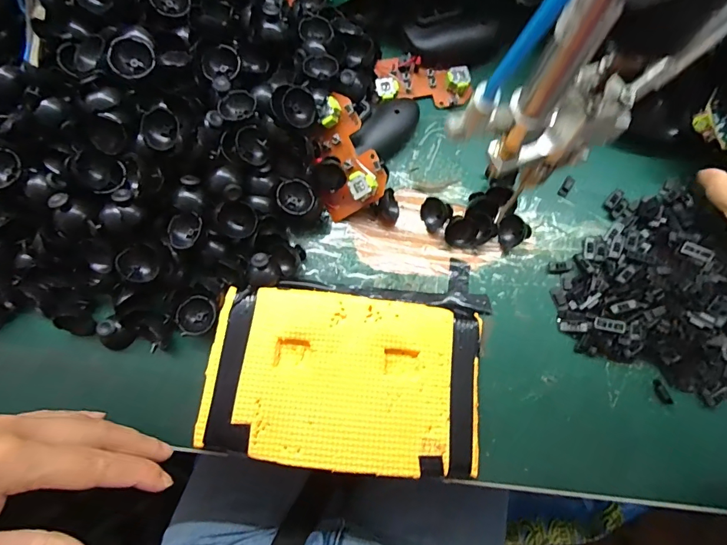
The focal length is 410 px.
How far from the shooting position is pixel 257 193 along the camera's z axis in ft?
1.05

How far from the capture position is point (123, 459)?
0.724ft

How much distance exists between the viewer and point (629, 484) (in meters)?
0.30

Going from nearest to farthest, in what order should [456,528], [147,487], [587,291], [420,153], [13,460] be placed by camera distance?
[13,460]
[147,487]
[587,291]
[420,153]
[456,528]

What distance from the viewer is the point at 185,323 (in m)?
0.30

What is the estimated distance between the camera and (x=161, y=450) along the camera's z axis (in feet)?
0.85

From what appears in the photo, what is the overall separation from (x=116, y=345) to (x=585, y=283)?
0.36m

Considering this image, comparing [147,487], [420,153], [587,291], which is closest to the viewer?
[147,487]

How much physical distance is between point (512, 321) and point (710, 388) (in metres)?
0.15

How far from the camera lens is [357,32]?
354 mm

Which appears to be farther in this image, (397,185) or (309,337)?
(397,185)

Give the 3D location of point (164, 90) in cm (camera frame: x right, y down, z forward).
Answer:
(-14.0, -12.8, 29.1)

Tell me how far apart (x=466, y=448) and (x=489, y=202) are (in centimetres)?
18.8

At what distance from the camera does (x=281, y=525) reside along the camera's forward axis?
0.40 meters

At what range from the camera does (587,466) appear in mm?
297

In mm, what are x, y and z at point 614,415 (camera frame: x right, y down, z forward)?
(187, 107, 309)

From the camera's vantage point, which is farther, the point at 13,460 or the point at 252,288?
the point at 252,288

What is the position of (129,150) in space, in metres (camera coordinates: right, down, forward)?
(-0.164, -0.086, 0.292)

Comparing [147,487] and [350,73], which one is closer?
[147,487]

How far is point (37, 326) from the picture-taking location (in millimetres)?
319

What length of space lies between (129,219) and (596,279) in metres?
0.35

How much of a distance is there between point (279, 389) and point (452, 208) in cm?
19.4

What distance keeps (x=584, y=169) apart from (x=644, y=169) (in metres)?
0.05
